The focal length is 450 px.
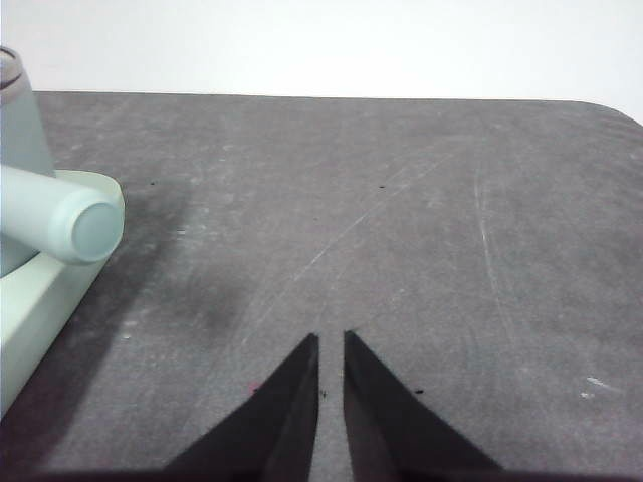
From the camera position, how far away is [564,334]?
0.949ft

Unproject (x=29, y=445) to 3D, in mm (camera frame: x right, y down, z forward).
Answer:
(-144, 99, 217)

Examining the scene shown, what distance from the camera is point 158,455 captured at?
0.22m

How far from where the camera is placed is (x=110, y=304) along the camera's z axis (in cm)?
29.9

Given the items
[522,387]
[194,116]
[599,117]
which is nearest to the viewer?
[522,387]

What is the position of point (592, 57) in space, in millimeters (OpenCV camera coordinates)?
(380, -263, 657)

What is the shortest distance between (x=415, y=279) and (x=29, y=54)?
656 mm

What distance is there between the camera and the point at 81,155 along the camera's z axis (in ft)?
1.60

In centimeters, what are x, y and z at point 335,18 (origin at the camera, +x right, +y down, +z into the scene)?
(0.8, -30.9, 63.5)

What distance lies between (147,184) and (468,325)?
1.061ft

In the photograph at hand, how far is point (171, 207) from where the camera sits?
0.41m

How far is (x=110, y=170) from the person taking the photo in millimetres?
461

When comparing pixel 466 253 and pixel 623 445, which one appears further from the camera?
pixel 466 253

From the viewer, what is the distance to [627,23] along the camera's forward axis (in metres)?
0.63

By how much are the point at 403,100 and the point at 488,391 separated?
52.5 cm

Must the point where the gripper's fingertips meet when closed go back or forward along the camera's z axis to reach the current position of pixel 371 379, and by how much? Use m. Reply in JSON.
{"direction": "back", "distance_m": 0.030}

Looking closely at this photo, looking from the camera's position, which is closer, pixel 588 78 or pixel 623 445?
pixel 623 445

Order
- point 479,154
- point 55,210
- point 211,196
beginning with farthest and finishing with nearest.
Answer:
point 479,154 → point 211,196 → point 55,210

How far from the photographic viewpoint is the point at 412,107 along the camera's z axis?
25.97 inches

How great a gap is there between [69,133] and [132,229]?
0.816 ft

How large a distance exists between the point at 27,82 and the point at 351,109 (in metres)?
0.45

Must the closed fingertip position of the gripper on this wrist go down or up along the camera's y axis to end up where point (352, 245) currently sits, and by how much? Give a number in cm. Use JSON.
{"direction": "up", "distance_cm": 2.5}

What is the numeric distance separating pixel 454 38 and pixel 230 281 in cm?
51.6

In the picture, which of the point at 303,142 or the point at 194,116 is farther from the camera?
the point at 194,116

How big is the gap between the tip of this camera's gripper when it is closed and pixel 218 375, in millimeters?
154

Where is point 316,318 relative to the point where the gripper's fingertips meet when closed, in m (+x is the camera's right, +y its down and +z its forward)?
(-0.009, 0.022, 0.172)

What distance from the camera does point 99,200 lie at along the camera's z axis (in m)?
0.18
